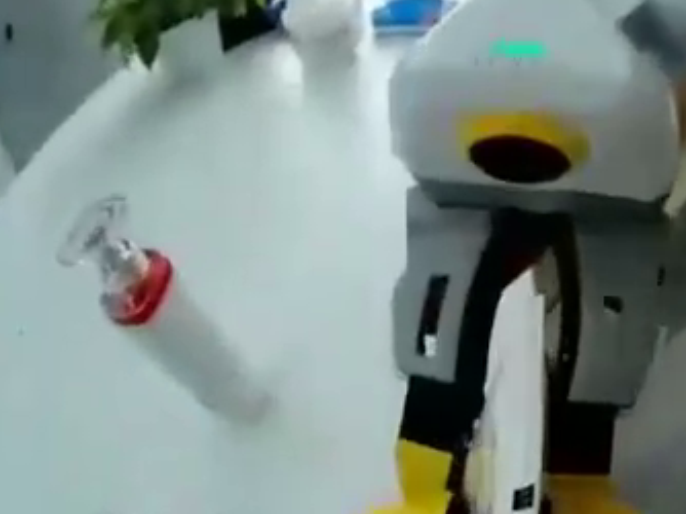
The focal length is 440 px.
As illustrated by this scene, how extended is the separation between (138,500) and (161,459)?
38mm

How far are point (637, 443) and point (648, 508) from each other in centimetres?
4.0

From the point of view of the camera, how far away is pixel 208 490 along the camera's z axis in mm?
255

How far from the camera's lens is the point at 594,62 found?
73mm

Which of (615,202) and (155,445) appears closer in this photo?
(615,202)

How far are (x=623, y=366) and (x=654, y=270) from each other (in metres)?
0.032

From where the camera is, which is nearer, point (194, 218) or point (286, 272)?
point (286, 272)

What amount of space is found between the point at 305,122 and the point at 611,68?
0.500 meters

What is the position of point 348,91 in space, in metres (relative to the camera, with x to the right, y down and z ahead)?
(-0.005, -0.229, 0.580)

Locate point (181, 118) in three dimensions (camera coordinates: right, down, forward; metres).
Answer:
(-0.291, -0.236, 0.689)

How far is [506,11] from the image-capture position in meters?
0.083

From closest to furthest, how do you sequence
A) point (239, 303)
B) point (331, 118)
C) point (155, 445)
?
point (155, 445), point (239, 303), point (331, 118)

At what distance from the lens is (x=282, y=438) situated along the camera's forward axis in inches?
10.52

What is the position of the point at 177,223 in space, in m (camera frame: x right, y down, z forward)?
(-0.190, -0.041, 0.466)

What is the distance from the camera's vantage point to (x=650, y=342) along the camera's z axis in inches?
4.05

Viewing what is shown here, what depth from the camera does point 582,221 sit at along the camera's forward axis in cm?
11.8

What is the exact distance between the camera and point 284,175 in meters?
0.466

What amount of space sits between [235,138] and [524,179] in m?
0.522

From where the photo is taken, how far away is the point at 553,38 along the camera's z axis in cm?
7.7

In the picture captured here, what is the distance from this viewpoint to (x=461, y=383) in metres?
0.134

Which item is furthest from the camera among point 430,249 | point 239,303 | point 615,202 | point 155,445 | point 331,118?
point 331,118

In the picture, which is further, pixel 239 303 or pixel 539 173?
pixel 239 303

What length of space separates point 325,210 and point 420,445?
0.296 m
